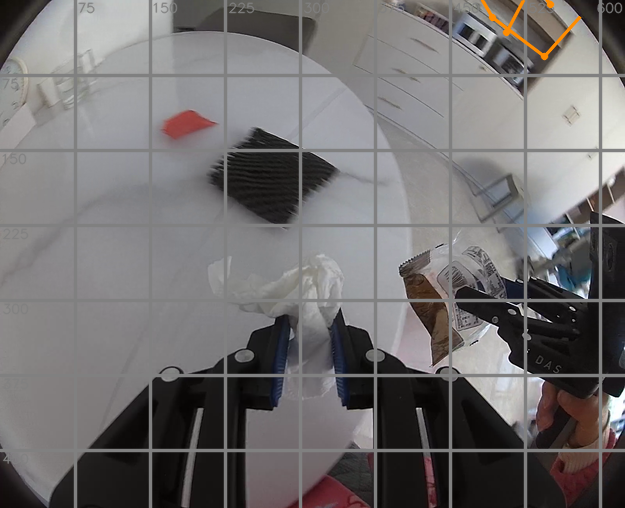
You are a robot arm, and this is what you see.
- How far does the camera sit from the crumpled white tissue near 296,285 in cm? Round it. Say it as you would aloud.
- Twelve centimetres.
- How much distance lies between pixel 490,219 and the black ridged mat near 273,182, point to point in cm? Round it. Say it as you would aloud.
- Two hundred thirteen centimetres.
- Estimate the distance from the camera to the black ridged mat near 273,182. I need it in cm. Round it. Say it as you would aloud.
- Twenty-six centimetres.
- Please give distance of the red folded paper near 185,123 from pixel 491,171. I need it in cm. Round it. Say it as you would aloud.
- Two hundred twenty-three centimetres.
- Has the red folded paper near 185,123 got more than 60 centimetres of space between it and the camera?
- No.
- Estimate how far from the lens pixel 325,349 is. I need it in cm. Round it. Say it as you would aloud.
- Eleven centimetres.
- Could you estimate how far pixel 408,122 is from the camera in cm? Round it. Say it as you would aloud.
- One hundred sixty-two centimetres.
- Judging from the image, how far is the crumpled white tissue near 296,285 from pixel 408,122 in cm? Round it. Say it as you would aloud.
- Two hundred three centimetres.
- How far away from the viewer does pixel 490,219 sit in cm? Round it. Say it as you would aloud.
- One hundred sixty-two centimetres.
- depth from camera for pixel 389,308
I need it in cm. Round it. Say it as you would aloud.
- Twenty-six centimetres.
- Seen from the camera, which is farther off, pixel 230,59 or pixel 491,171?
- Pixel 491,171.
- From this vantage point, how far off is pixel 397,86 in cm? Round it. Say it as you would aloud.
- One hundred forty centimetres.
